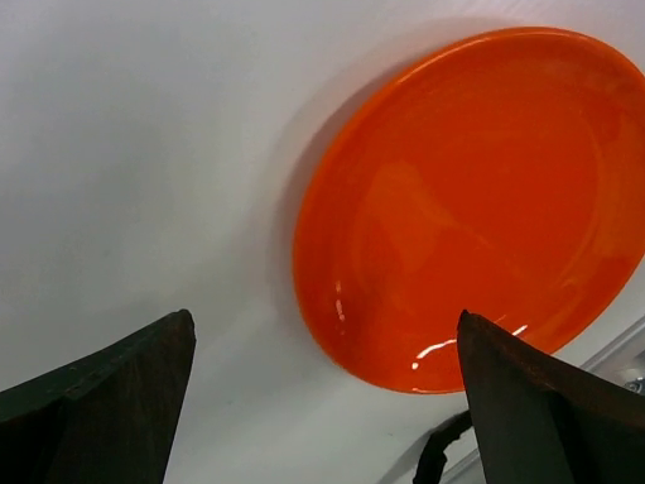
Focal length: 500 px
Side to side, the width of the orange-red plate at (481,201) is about 14.7 centimeters.
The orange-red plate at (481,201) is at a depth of 19.0 centimeters.
